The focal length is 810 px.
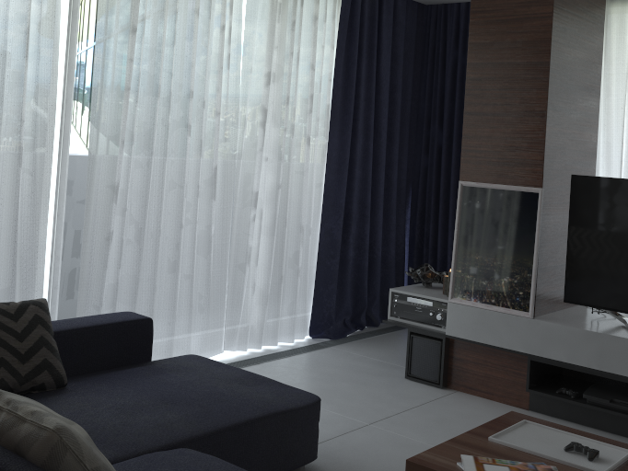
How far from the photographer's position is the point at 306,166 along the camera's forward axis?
5507 mm

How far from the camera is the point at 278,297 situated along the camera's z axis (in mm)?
5484

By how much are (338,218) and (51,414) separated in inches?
160

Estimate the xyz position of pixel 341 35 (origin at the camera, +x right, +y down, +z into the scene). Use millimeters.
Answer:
(197, -1414, 5663)

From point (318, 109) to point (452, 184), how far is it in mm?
1389

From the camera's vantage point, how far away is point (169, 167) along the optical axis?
4.64m

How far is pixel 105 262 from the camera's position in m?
4.28

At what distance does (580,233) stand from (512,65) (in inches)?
38.9

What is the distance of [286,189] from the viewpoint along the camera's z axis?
5.43 meters

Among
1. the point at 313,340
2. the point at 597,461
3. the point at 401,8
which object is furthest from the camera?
the point at 401,8

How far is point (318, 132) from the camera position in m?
5.61

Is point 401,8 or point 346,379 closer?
point 346,379

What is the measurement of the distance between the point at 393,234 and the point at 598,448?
3.45 meters

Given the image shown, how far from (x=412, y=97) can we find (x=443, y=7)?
755 millimetres

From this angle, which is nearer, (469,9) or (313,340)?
(313,340)

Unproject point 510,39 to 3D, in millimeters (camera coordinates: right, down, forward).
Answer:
(1111, -1107, 4562)

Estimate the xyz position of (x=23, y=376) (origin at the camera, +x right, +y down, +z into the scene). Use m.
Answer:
(-1.09, 0.53, 3.10)

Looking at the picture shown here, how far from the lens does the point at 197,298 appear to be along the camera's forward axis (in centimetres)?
494

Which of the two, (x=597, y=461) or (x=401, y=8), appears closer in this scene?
(x=597, y=461)

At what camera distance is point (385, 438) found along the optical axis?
13.2 ft

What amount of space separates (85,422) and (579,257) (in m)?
2.85

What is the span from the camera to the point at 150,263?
15.0ft

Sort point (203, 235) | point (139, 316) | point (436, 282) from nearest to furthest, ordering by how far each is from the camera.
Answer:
point (139, 316) < point (203, 235) < point (436, 282)
